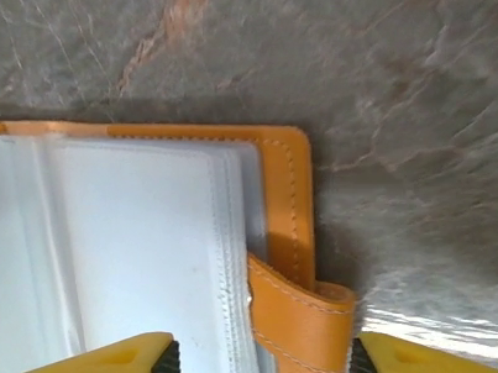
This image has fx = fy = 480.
### Estimate the camera's range to the card holder located at (110, 262). Answer in mm.
Close to 138 mm.

### Measure the sideways offset of the card holder located at (110, 262) from the jaws. Answer in mm.
Close to 44 mm left.

